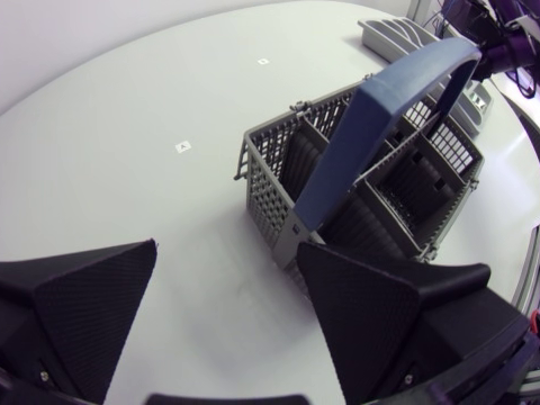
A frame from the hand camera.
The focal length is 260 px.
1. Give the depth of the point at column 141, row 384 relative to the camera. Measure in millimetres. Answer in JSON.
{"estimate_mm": 181}
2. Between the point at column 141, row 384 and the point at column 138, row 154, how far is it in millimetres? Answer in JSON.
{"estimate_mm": 277}
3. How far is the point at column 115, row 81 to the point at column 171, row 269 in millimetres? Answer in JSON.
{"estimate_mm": 362}
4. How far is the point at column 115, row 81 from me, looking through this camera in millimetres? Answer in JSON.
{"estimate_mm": 363}
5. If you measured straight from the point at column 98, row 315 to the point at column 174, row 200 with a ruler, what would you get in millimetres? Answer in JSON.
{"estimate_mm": 229}
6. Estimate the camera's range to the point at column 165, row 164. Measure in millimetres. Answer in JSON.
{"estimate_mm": 294}
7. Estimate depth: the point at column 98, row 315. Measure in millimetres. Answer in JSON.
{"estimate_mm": 56}
